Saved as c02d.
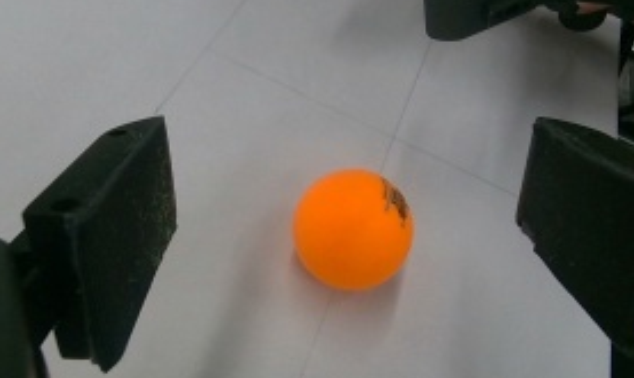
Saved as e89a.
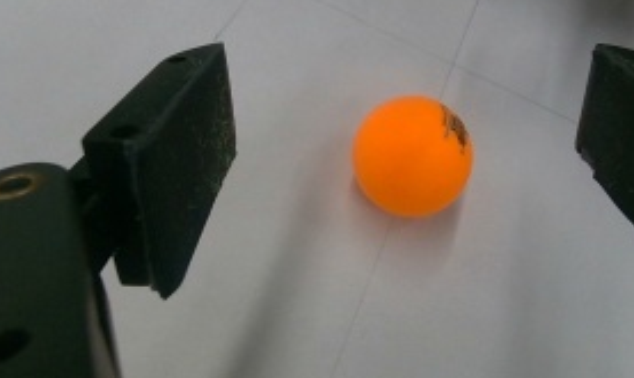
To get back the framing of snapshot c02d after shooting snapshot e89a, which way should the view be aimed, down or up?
up
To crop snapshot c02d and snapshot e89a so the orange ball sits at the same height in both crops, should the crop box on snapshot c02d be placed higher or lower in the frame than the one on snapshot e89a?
lower
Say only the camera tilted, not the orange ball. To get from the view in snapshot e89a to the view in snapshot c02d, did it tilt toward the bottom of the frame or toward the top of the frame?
toward the top of the frame
